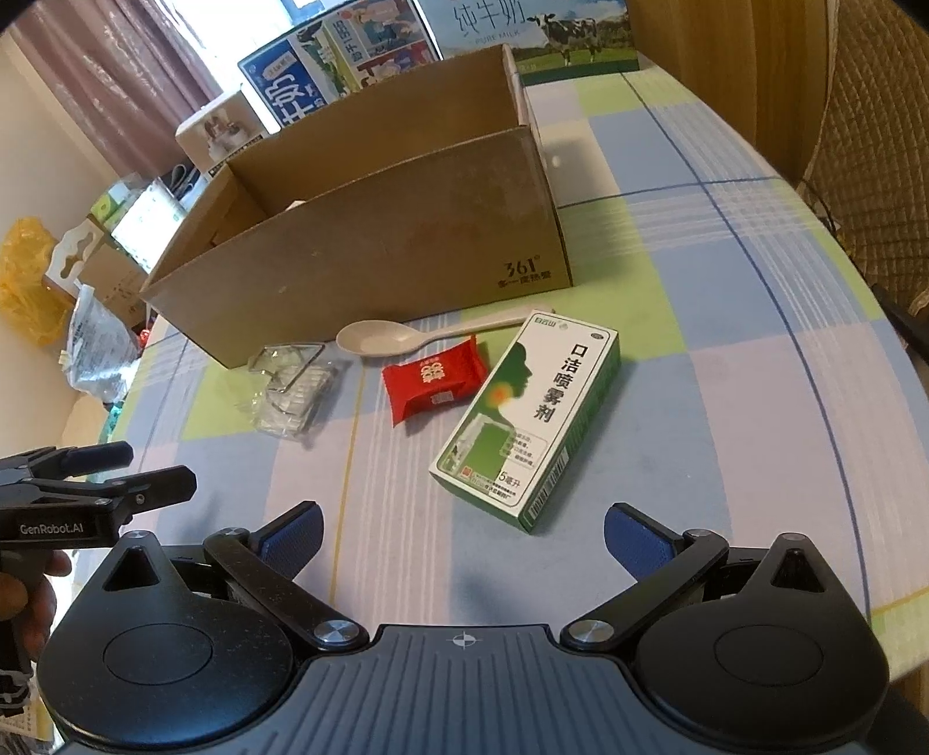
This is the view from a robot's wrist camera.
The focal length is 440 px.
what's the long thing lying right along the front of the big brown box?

It's a beige spoon, with its bowl to the left.

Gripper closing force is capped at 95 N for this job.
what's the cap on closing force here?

95 N

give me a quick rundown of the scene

A table with a checked cloth holds a big open cardboard box, with a spoon, a red packet, a clear plastic packet and a green-and-white box in front of it. Two black gripper fingers reach in from the bottom, and part of another gripper shows at the left with a hand near it. Printed cartons, a curtain and some clutter are in the background.

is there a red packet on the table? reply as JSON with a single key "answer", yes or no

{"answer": "yes"}

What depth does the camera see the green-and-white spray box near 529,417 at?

approx. 21.4 cm

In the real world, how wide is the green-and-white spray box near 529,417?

approx. 5.9 cm

